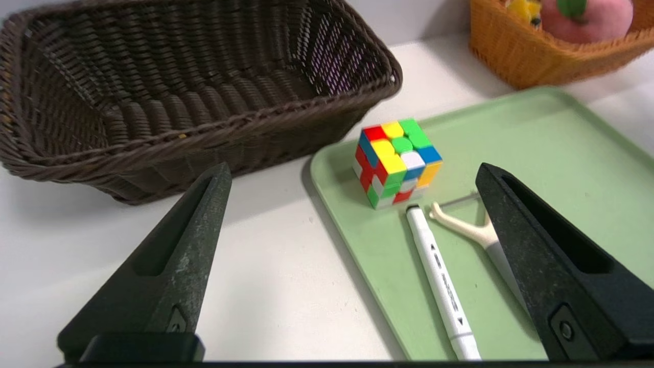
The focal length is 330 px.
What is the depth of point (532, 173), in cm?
35.7
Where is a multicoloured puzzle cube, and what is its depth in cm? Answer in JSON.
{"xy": [398, 161], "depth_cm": 27.8}
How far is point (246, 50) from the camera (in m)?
0.38
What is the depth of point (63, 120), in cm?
26.9
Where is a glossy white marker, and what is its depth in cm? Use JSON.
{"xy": [460, 331], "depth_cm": 23.8}
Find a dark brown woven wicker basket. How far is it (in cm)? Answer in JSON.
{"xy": [160, 88], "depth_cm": 36.6}
